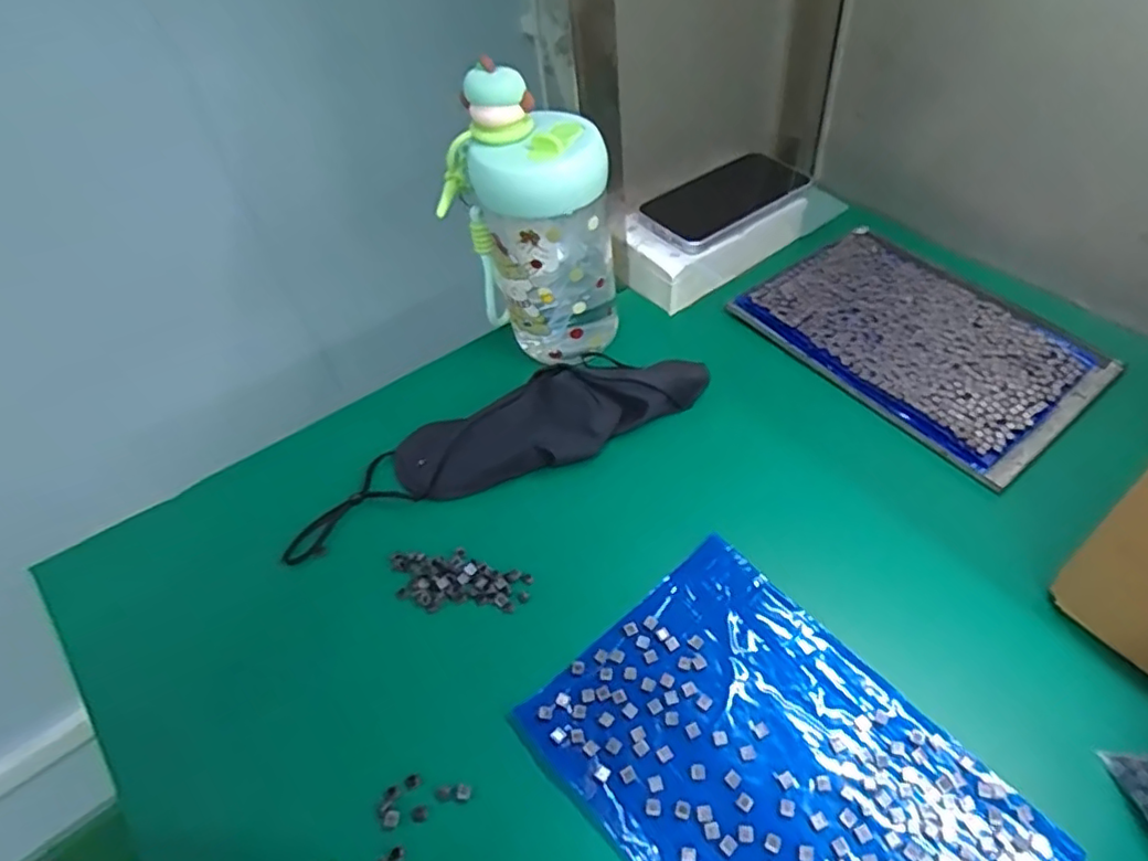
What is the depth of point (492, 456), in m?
0.43
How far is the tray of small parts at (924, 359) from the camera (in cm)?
52.7
